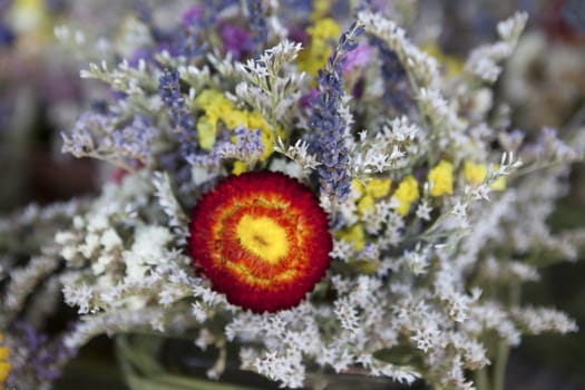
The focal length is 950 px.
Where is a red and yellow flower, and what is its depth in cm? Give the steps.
Position in the image: (261, 240)
Endpoints: (204, 195), (314, 284)
Size in the image = √((314 - 204)² + (284 - 195)²) = 141 px
True size ≈ 4.1 cm
Distance = focal length × true size / size in the image = 950 × 4.1 / 141 = 27.6 cm
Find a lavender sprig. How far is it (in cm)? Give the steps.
Position in the image: (332, 122)
Endpoints: (330, 195), (354, 23)
Size in the image = √((354 - 330)² + (195 - 23)²) = 174 px
True size ≈ 4.8 cm
Distance = focal length × true size / size in the image = 950 × 4.8 / 174 = 26.2 cm
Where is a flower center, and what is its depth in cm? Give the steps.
Position in the image: (263, 237)
Endpoints: (240, 221), (286, 254)
Size in the image = √((286 - 240)² + (254 - 221)²) = 57 px
True size ≈ 1.6 cm
Distance = focal length × true size / size in the image = 950 × 1.6 / 57 = 26.7 cm
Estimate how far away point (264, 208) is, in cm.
27.3
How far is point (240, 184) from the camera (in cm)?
27.7
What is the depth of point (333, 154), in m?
0.27
